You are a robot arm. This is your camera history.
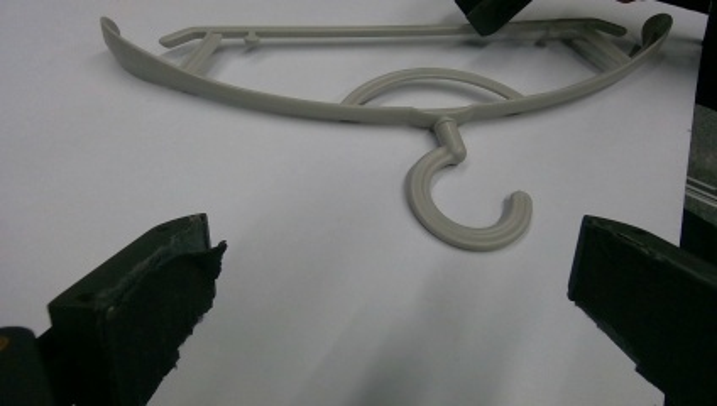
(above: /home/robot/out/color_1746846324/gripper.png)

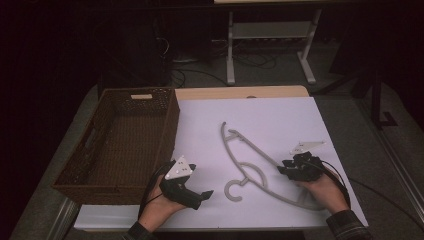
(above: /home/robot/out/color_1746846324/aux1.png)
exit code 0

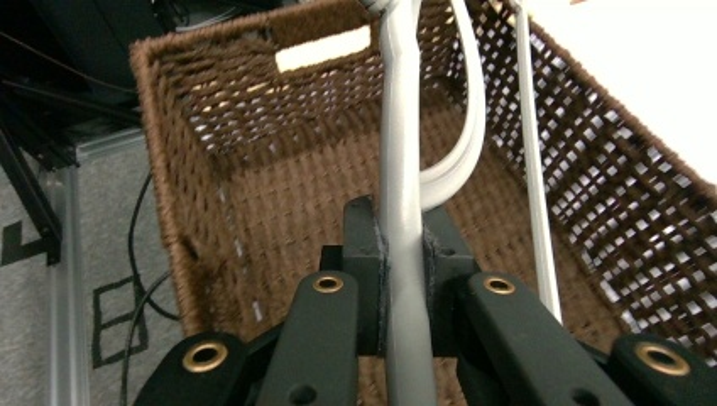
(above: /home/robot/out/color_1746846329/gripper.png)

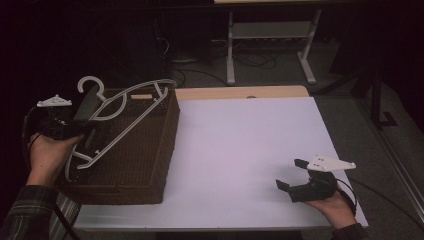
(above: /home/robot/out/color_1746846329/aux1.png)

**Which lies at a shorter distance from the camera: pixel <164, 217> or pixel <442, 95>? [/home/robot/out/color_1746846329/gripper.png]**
Pixel <164, 217> is nearer.

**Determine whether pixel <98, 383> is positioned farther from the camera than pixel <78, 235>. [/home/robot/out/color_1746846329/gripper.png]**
no

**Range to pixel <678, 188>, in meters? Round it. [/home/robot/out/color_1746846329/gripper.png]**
The depth is 0.21 m.

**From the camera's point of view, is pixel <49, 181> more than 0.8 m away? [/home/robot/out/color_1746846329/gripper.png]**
yes

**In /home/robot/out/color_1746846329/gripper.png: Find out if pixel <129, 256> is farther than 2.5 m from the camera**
no

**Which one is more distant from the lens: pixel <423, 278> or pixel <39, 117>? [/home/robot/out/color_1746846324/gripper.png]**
Pixel <39, 117>.

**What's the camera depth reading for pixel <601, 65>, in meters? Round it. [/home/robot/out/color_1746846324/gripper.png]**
Looks like 0.30 m.

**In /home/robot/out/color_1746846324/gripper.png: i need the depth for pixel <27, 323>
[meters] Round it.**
About 0.15 m.

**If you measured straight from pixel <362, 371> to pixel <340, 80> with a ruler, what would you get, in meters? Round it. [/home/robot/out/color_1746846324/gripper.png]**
roughly 0.20 m

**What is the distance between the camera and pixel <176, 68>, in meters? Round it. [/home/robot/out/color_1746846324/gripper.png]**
0.24 m.

